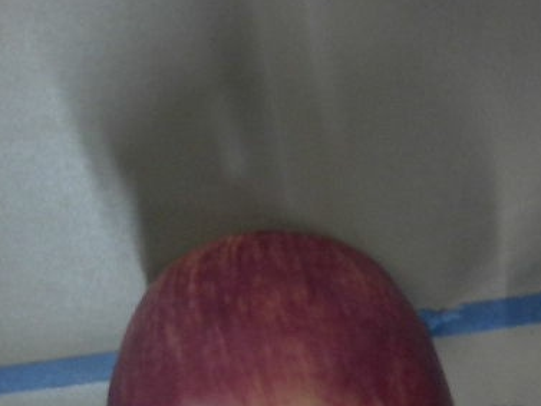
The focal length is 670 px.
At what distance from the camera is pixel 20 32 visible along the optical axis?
13.2 cm

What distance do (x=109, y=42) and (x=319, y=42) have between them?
4.3 centimetres

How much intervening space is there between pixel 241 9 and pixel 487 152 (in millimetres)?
62

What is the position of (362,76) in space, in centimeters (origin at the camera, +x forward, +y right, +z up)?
(13.9, 1.9, 2.6)

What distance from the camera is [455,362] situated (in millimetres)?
179

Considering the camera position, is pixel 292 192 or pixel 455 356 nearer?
pixel 292 192

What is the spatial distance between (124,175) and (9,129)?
26mm

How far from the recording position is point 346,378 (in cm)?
11.4

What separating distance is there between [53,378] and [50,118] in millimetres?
76

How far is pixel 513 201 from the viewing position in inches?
6.09

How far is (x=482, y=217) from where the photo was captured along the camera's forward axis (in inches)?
6.16

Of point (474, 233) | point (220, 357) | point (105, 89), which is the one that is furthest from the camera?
point (474, 233)

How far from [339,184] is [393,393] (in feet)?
0.169

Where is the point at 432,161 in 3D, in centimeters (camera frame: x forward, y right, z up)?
(14.9, 3.6, 0.9)

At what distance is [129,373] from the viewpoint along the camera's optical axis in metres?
0.129

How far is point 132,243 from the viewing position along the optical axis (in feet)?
0.518

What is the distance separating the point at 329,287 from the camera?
0.423ft

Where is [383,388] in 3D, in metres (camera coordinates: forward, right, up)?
(0.116, 0.019, -0.032)

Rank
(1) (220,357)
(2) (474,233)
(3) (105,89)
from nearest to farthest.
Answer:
(1) (220,357) < (3) (105,89) < (2) (474,233)

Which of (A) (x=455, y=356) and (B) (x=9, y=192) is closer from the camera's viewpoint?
(B) (x=9, y=192)

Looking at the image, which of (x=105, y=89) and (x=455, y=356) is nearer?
(x=105, y=89)

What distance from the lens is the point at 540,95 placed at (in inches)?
5.59
